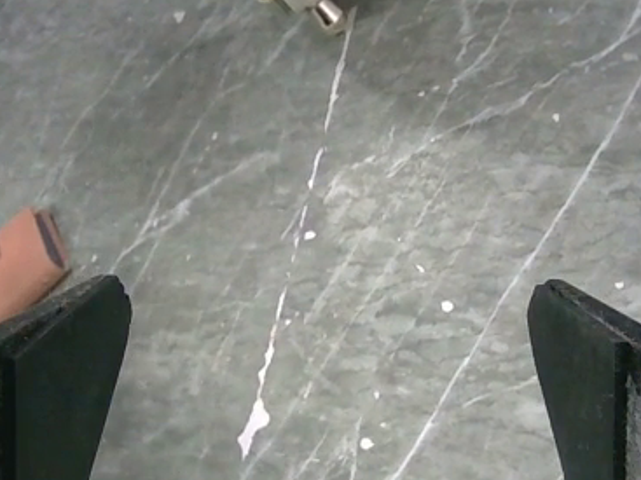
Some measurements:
Which one is more distant from the lens: the surface at (552,470) or the surface at (18,145)? Answer in a sentence.
Answer: Out of the surface at (552,470) and the surface at (18,145), the one further from the camera is the surface at (18,145).
Depth of the surface at (322,93) from the viewer? Answer in a sentence.
Answer: The camera is separated from the surface at (322,93) by 49.8 cm.
What distance is the surface at (388,28) from the camera at? Answer in a sentence.
Answer: Looking through the camera, the surface at (388,28) is about 48.4 cm away.
Is the surface at (444,351) nearer to the point the photo was taken from than the surface at (82,150)?
Answer: yes
Roughly how far is the surface at (444,351) from the surface at (322,93) in the actual scene? Answer in a sentence.
Answer: The surface at (322,93) lies at a distance from the surface at (444,351) of about 21.0 cm.
What's the range from the camera to the surface at (313,42)? Answer in a sentence.
Answer: The distance from the camera to the surface at (313,42) is 51.5 cm.
